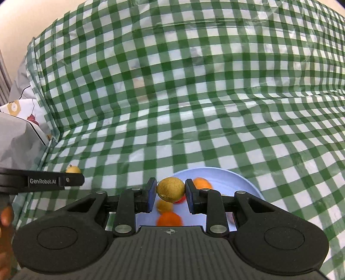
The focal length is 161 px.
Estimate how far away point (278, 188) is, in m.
0.233
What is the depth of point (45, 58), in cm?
37.2
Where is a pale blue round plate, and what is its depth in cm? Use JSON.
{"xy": [241, 178], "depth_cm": 23.7}
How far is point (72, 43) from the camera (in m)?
0.368
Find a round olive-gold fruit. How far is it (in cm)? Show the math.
Position in the image: (171, 189)
Endpoints: (167, 202), (174, 176)
Size in the image = √((174 - 167)² + (202 - 176)²) = 27 px
Real size ≈ 2.2 cm
Depth = focal length · real size / size in the image = 161 · 2.2 / 27 = 13.1 cm
